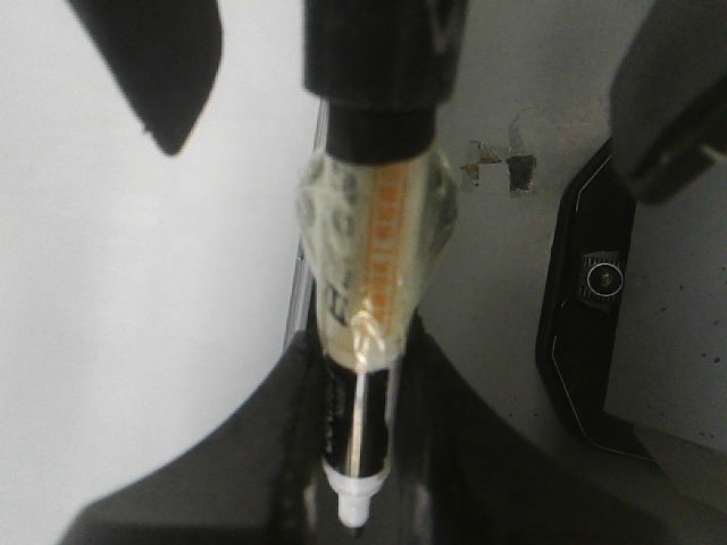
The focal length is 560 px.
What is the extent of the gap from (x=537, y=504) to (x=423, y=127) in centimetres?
4.9

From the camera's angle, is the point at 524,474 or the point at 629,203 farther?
the point at 629,203

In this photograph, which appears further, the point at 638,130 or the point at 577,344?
the point at 577,344

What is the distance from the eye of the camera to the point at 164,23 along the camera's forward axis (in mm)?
69

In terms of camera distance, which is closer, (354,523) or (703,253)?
(354,523)

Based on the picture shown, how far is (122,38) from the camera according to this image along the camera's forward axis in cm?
6.7

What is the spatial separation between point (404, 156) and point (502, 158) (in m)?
0.993

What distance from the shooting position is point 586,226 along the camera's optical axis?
887 mm

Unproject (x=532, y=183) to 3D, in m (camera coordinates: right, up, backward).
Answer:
(0.304, 0.116, -1.013)

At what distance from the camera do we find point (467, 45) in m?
1.051

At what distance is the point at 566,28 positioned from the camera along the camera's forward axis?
1016 mm

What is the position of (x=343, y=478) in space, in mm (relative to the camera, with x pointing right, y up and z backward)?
(-4, -47, -113)

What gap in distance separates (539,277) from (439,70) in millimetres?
983

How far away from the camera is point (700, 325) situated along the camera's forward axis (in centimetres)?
61.2

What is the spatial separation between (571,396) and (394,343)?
873 mm

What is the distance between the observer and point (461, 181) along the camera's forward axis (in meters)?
1.041

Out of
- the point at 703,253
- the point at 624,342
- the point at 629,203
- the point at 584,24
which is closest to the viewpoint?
the point at 703,253

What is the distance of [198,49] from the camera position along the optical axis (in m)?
0.078

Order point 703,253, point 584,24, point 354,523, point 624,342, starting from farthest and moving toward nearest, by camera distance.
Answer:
point 584,24 > point 624,342 > point 703,253 > point 354,523

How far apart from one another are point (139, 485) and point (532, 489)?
0.150 ft

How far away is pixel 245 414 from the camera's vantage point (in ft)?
0.284

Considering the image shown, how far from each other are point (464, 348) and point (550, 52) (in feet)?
1.839

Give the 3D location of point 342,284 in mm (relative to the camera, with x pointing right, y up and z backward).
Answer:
(-4, -6, -90)
